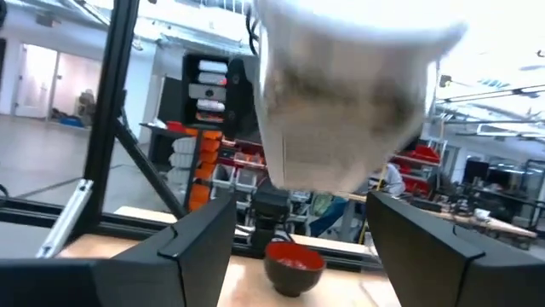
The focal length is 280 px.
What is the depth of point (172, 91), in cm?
406.3
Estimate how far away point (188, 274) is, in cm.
6.3
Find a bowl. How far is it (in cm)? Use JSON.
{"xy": [292, 252], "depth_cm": 55.1}
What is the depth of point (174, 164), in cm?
272.2
